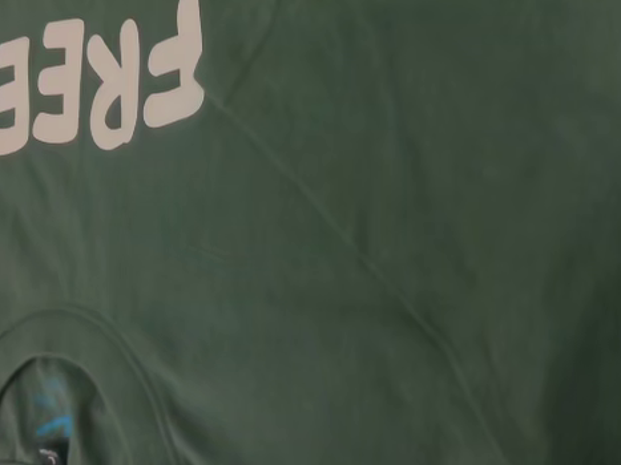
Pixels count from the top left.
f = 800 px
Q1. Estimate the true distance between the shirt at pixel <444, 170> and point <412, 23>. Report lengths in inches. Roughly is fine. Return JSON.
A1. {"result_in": 2}

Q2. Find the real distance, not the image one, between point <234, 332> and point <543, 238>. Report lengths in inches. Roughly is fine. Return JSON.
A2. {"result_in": 5}

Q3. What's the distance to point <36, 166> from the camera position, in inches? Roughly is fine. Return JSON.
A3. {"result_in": 14}

